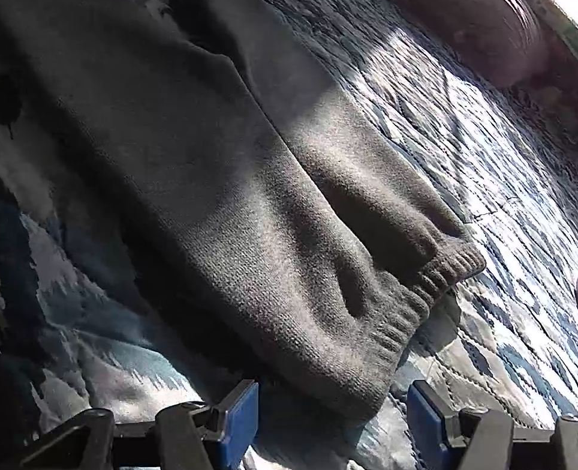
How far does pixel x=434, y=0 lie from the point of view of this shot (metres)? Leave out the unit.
1.181

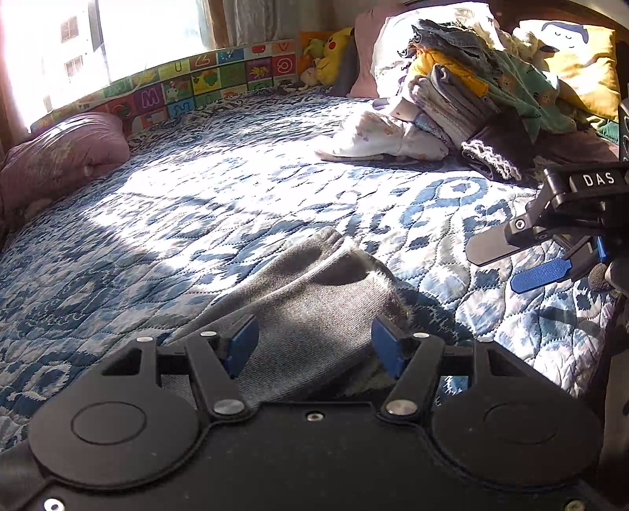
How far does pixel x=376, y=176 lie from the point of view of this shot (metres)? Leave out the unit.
0.484

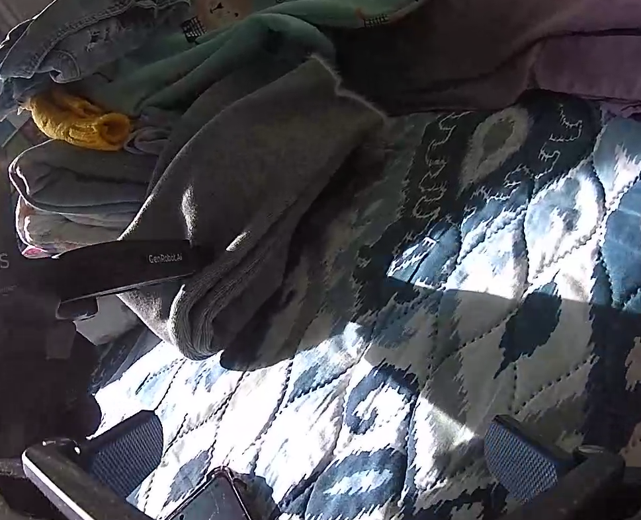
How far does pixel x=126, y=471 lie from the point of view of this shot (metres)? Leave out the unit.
0.105

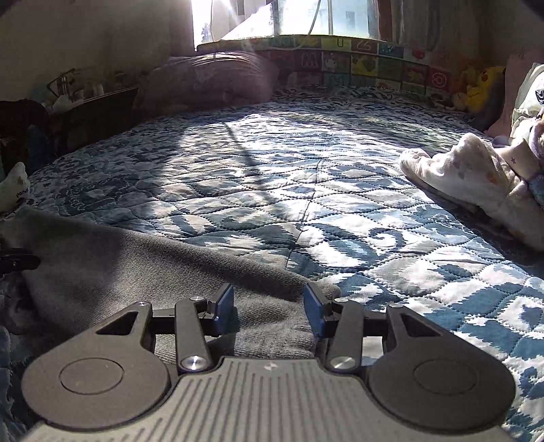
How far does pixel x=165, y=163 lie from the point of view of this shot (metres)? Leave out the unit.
0.433

